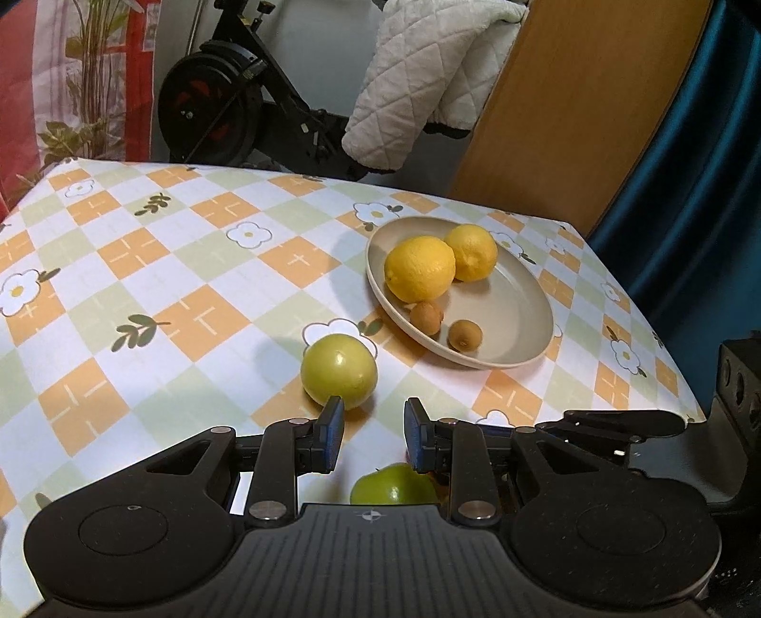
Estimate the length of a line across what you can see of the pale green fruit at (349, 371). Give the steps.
Real size: about 4.7 cm
Edges: (301, 364), (377, 376)
Apparent size = sqrt((377 - 301)^2 + (376 - 364)^2) = 77 px
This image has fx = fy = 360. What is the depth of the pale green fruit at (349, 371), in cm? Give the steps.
Distance from the camera = focal length * real size / apparent size = 360 * 4.7 / 77 = 22.0 cm
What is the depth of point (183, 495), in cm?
5.8
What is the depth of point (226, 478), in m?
0.080
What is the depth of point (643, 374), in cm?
35.7
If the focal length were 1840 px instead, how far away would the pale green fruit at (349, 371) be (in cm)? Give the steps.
Distance from the camera = focal length * real size / apparent size = 1840 * 4.7 / 77 = 112.3 cm
